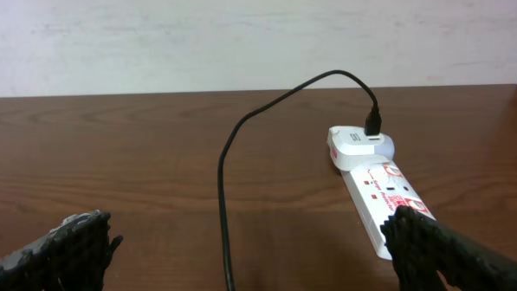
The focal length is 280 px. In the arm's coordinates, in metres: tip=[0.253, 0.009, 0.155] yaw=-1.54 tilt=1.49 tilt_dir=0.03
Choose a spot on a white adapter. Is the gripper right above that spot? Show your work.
White adapter: at (378, 186)
Where the gripper would land: below the image
Gap right in the image ≈ 0.141 m
Gap up in the image ≈ 0.174 m
Image right, in the arm's axes = (cos(yaw), sin(yaw)) = (cos(-1.54), sin(-1.54)) = (0.031, -1.000)
Image up, in the arm's axes = (-sin(yaw), cos(yaw)) = (1.000, 0.031)
Move = gap right × image right + gap up × image up = 0.141 × (0.031, -1.000) + 0.174 × (1.000, 0.031) = (0.178, -0.136) m
Goal = tip + move = (0.253, 0.009) + (0.178, -0.136) = (0.431, -0.127) m
Distance to move = √(0.178² + (-0.136)²) = 0.224 m
Lined up (within 0.02 m)? 0.224 ≥ 0.02, so no
